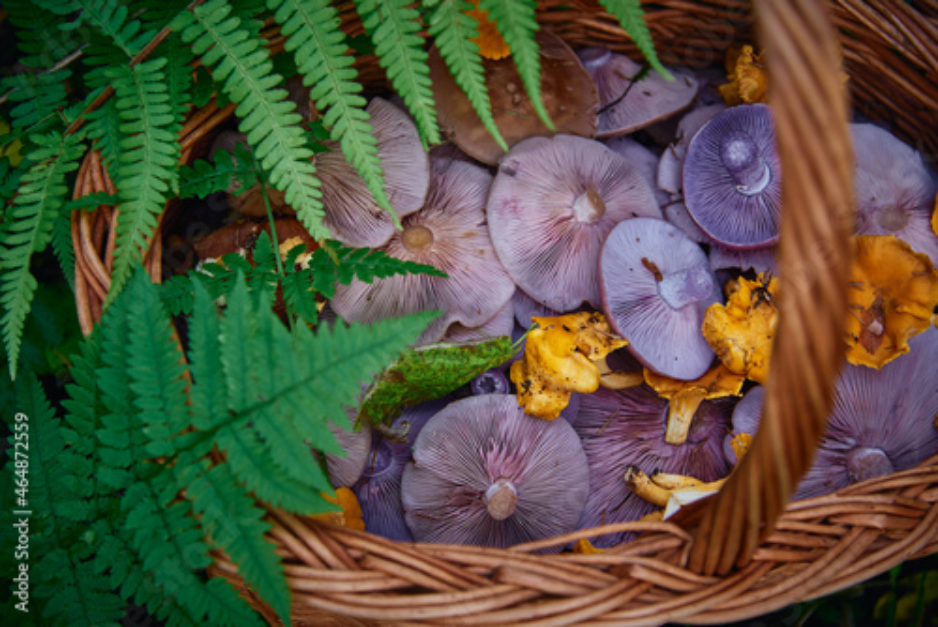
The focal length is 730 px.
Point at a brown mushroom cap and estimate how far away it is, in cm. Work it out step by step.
Position in the image: (514, 100)
Endpoints: (439, 115), (595, 87)
Apparent size = √((595 − 439)² + (115 − 87)²) = 158 px
Actual size ≈ 7.5 cm
Distance = focal length × actual size / apparent size = 730 × 7.5 / 158 = 34.7 cm
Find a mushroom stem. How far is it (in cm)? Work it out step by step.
Position in the image: (745, 162)
Endpoints: (730, 132), (760, 192)
Apparent size = √((760 − 730)² + (192 − 132)²) = 67 px
Actual size ≈ 3.0 cm
Distance = focal length × actual size / apparent size = 730 × 3.0 / 67 = 32.7 cm
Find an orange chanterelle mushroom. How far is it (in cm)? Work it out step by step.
Position in the image: (561, 361)
Endpoints: (522, 406), (603, 316)
Apparent size = √((603 − 522)² + (406 − 316)²) = 121 px
Actual size ≈ 5.1 cm
Distance = focal length × actual size / apparent size = 730 × 5.1 / 121 = 30.8 cm
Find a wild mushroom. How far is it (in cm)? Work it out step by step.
Position in the image: (494, 475)
Endpoints: (404, 481), (588, 470)
Apparent size = √((588 − 404)² + (481 − 470)²) = 184 px
Actual size ≈ 8.3 cm
Distance = focal length × actual size / apparent size = 730 × 8.3 / 184 = 32.9 cm
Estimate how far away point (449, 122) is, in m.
0.342
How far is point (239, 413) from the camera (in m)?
0.235
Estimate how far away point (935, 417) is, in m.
0.326
